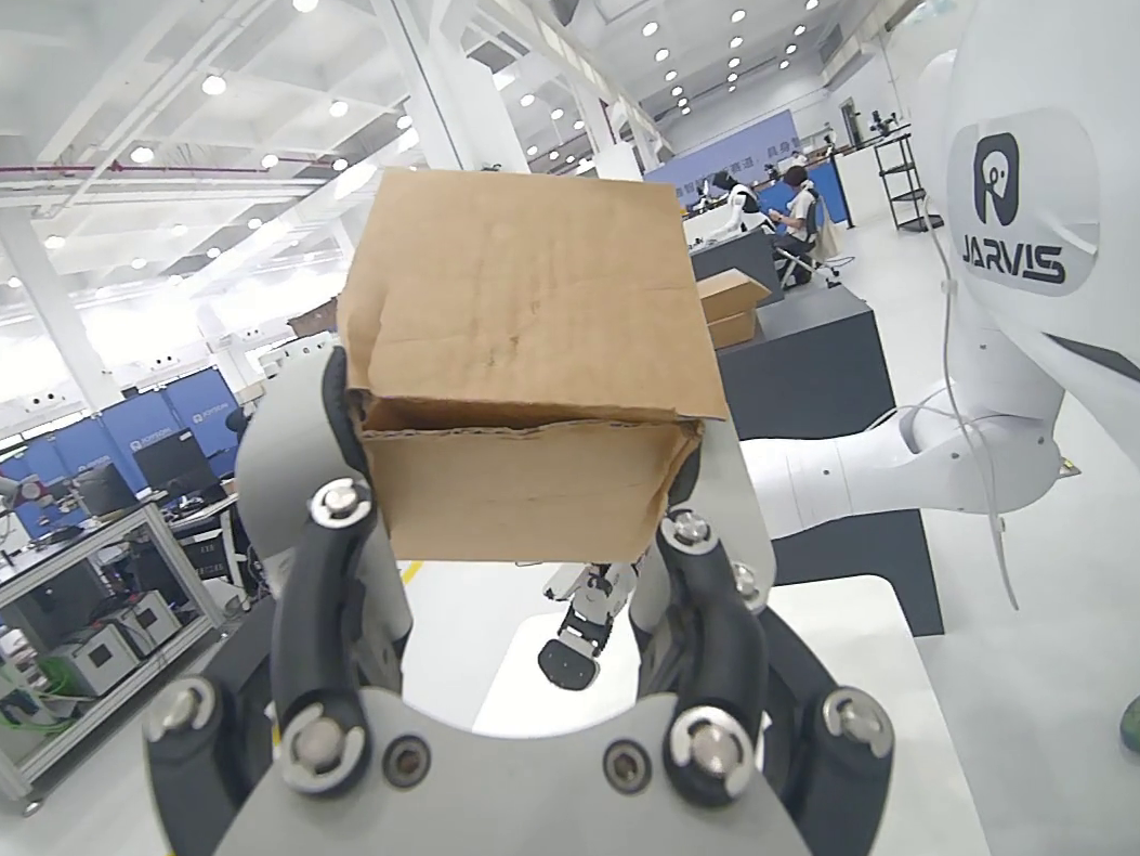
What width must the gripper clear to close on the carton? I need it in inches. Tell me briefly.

The real width of the carton is roughly 3 inches.

